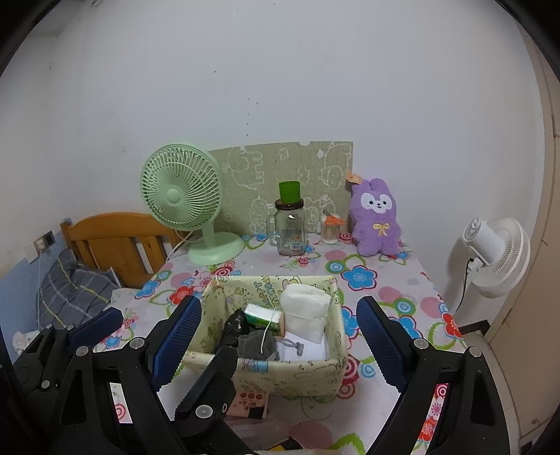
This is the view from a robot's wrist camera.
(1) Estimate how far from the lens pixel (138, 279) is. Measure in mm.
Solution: I'd say 861 mm.
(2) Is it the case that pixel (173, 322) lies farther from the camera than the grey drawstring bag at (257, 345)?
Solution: No.
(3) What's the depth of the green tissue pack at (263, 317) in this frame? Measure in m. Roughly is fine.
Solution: The green tissue pack at (263, 317) sits about 0.28 m away.
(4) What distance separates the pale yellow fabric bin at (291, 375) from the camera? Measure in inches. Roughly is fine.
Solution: Roughly 8 in from the viewpoint.
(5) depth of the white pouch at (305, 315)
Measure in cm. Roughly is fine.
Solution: It's about 29 cm away.
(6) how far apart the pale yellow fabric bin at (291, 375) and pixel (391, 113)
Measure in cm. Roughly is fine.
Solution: About 67 cm apart.
